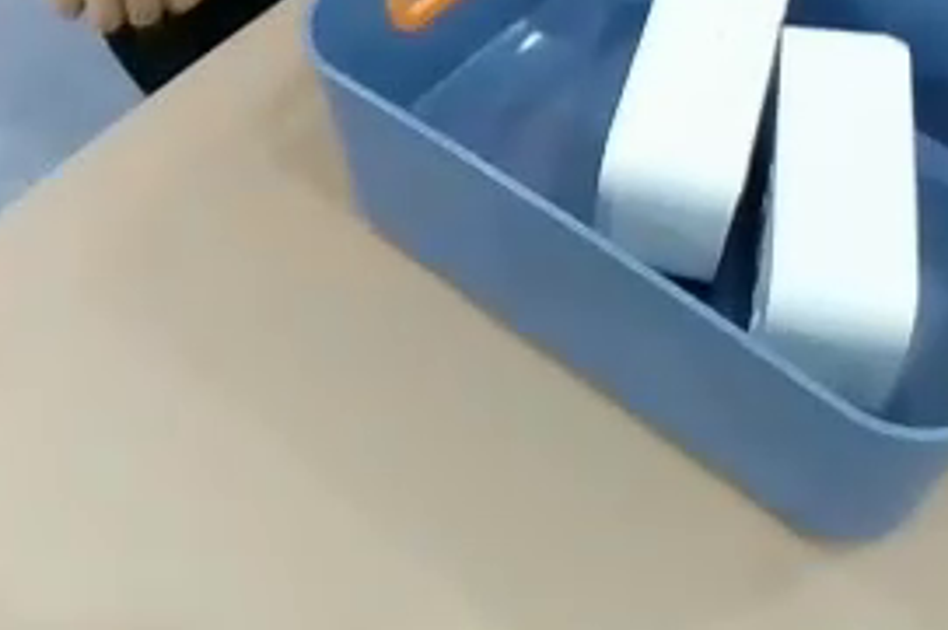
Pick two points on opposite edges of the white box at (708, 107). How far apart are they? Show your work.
Physical size ≈ 4.8 cm
Endpoints: (626, 84), (761, 122)
Apparent size = √((761 − 626)² + (122 − 84)²) = 140 px
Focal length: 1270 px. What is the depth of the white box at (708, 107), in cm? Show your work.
Depth = focal length × physical size ÷ apparent size = 1270 × 4.8 ÷ 140 = 43.5 cm
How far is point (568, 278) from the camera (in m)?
0.414
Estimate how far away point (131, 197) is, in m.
0.518
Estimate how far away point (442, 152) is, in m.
0.408
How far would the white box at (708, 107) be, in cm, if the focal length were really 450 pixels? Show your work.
Depth = focal length × physical size ÷ apparent size = 450 × 4.8 ÷ 140 = 15.4 cm
